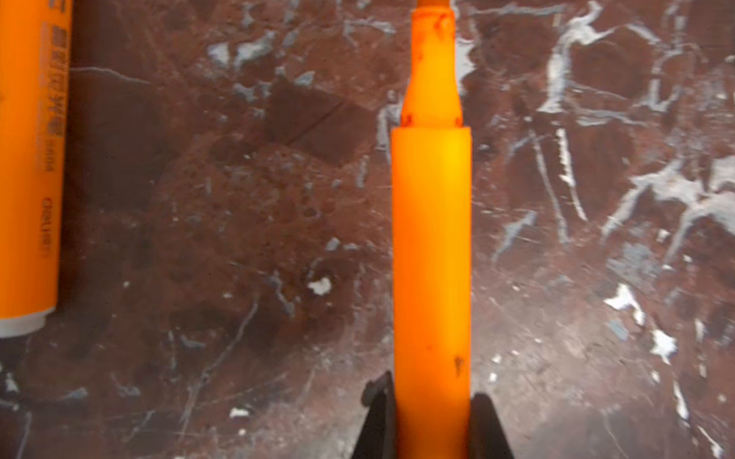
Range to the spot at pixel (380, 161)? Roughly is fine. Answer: It's about 14 centimeters away.
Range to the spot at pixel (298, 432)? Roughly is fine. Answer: It's about 15 centimeters away.
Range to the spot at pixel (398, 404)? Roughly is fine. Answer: It's about 9 centimeters away.
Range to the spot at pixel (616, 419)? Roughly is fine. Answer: It's about 16 centimeters away.
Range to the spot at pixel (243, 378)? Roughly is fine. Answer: It's about 15 centimeters away.
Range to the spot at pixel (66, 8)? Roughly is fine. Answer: It's about 13 centimeters away.
